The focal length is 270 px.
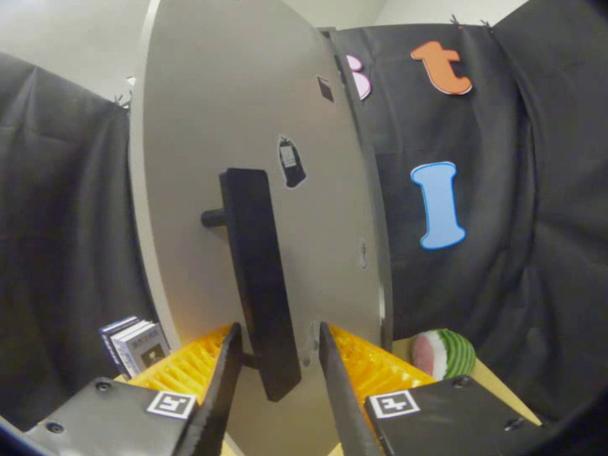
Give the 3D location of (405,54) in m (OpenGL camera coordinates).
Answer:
(0.368, 0.690, -0.732)

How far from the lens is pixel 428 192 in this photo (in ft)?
2.624

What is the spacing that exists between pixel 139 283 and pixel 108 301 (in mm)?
171

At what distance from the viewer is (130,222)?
3.171ft

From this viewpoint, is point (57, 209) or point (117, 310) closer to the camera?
point (57, 209)

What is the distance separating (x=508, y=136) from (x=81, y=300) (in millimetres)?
1611

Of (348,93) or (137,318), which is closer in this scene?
(348,93)

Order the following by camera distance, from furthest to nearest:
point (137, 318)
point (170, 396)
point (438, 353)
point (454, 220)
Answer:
point (454, 220) → point (137, 318) → point (438, 353) → point (170, 396)

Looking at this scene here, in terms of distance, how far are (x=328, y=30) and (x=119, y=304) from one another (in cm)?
116.5

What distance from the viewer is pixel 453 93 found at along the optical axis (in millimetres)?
716

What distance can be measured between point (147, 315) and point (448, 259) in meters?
1.152

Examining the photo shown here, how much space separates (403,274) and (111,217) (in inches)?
44.50

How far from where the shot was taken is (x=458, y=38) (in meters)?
0.660

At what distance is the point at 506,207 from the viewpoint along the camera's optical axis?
0.729 m

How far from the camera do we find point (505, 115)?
0.671m

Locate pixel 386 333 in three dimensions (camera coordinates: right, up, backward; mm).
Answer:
(137, -200, -409)

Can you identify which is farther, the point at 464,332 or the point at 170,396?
the point at 464,332

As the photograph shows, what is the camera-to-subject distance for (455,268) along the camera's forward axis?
2.664 ft

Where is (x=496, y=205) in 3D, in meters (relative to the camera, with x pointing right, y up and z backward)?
(0.632, 0.077, -0.739)

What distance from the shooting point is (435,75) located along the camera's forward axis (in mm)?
719

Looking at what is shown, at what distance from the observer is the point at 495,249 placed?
0.762 metres

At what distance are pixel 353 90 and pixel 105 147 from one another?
43.50 inches

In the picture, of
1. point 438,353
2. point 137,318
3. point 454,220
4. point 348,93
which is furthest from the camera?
point 454,220
